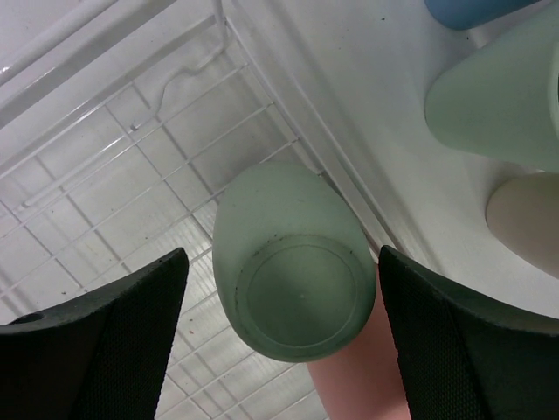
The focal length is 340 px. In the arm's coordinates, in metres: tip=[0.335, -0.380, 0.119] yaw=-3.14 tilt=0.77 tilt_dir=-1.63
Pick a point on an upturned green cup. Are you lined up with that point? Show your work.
Upturned green cup: pixel (293, 272)
Going straight down, the gripper lands at: (280, 254)
Gap right in the image ≈ 0.002 m
Gap up in the image ≈ 0.003 m
Image right, in the arm's axes = (cos(yaw), sin(yaw)) = (cos(-3.14), sin(-3.14)) = (-1.000, -0.002)
Image up, in the arm's axes = (-sin(yaw), cos(yaw)) = (0.002, -1.000)
Move = gap right * image right + gap up * image up = 0.002 * (-1.000, -0.002) + 0.003 * (0.002, -1.000) = (-0.002, -0.003) m
New position = tip + move = (0.335, -0.380) + (-0.002, -0.003) = (0.333, -0.383) m
Distance to move = sqrt((-0.002)^2 + (-0.003)^2) = 0.004 m
Lined up (within 0.02 m)? 0.004 < 0.02, so yes
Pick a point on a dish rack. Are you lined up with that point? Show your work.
Dish rack: pixel (132, 130)
Going straight down, the gripper lands at: (280, 254)
Gap right in the image ≈ -0.098 m
Gap up in the image ≈ 0.065 m
Image right, in the arm's axes = (cos(yaw), sin(yaw)) = (cos(-3.14), sin(-3.14)) = (-1.000, -0.002)
Image up, in the arm's axes = (-sin(yaw), cos(yaw)) = (0.002, -1.000)
Move = gap right * image right + gap up * image up = -0.098 * (-1.000, -0.002) + 0.065 * (0.002, -1.000) = (0.098, -0.065) m
New position = tip + move = (0.335, -0.380) + (0.098, -0.065) = (0.433, -0.445) m
Distance to move = sqrt(0.098^2 + (-0.065)^2) = 0.118 m
Lined up (within 0.02 m)? 0.118 >= 0.02, so no
